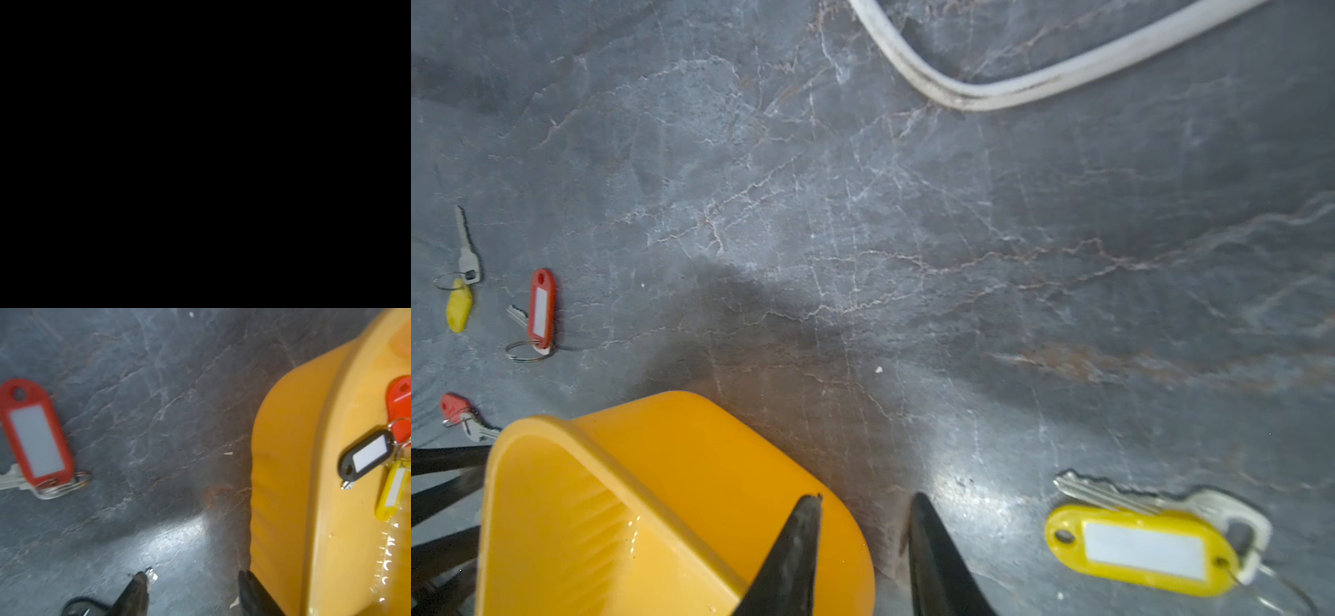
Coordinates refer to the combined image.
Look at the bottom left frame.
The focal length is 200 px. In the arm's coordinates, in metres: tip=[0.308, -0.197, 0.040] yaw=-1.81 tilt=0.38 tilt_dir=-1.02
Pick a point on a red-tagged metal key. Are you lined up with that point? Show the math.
Red-tagged metal key: pixel (33, 441)
Spot straight below the gripper: (178, 541)
Gap right in the image: about -0.069 m
Gap up in the image: about 0.061 m
Image right, in the arm's axes = (cos(yaw), sin(yaw)) = (cos(-1.81), sin(-1.81)) = (-0.237, -0.972)
Image up, in the arm's axes = (-sin(yaw), cos(yaw)) = (0.972, -0.237)
Move = gap right * image right + gap up * image up = -0.069 * (-0.237, -0.972) + 0.061 * (0.972, -0.237) = (0.076, 0.053) m
New position = tip + move = (0.308, -0.197) + (0.076, 0.053) = (0.384, -0.144) m
Distance to move = sqrt(0.076^2 + 0.053^2) = 0.093 m
Lined up (within 0.02 m)? 0.093 >= 0.02, so no
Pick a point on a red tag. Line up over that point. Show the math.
Red tag: pixel (406, 407)
Spot straight below the gripper: (178, 541)
Gap right in the image: about 0.162 m
Gap up in the image: about 0.078 m
Image right, in the arm's axes = (cos(yaw), sin(yaw)) = (cos(-1.81), sin(-1.81)) = (-0.237, -0.972)
Image up, in the arm's axes = (-sin(yaw), cos(yaw)) = (0.972, -0.237)
Move = gap right * image right + gap up * image up = 0.162 * (-0.237, -0.972) + 0.078 * (0.972, -0.237) = (0.037, -0.176) m
New position = tip + move = (0.308, -0.197) + (0.037, -0.176) = (0.345, -0.373) m
Distance to move = sqrt(0.037^2 + (-0.176)^2) = 0.180 m
Lined up to begin with (within 0.02 m)? 0.180 >= 0.02, so no
